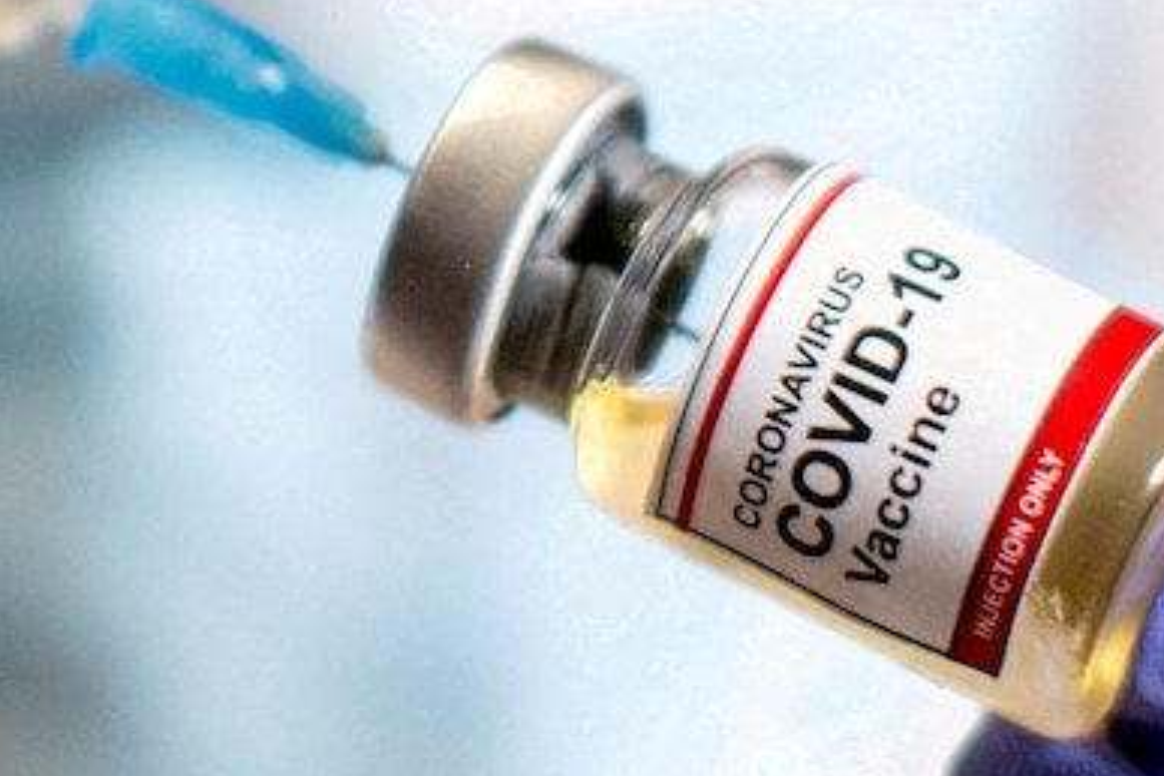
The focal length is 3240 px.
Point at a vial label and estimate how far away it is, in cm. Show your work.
Position in the image: (894, 416)
Edge pixels: (888, 627), (900, 200)
Size in the image = sqrt((900 - 888)**2 + (627 - 200)**2) = 427 px
Physical size ~ 2.4 cm
Distance from the camera = focal length * physical size / size in the image = 3240 * 2.4 / 427 = 18.2 cm
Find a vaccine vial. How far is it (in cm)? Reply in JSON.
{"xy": [810, 386], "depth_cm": 17.9}
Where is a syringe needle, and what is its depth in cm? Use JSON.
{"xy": [218, 61], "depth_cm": 20.9}
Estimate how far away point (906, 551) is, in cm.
17.8
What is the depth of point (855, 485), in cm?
17.8
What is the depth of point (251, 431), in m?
0.27
